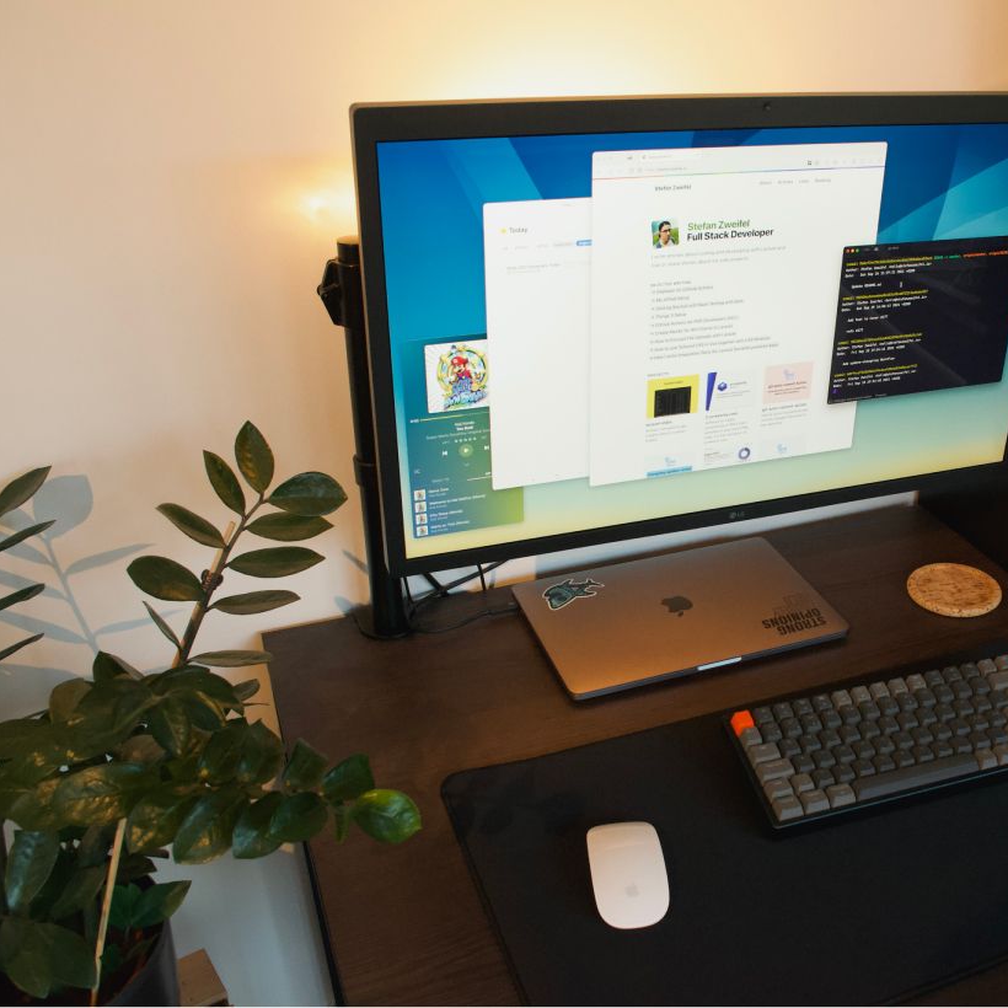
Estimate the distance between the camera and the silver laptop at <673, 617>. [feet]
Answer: 5.6
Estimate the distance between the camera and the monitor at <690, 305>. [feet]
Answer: 5.0
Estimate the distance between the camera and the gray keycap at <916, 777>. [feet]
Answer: 4.9
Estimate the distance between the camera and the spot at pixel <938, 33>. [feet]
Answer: 5.8
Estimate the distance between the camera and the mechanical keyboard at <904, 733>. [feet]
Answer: 5.0
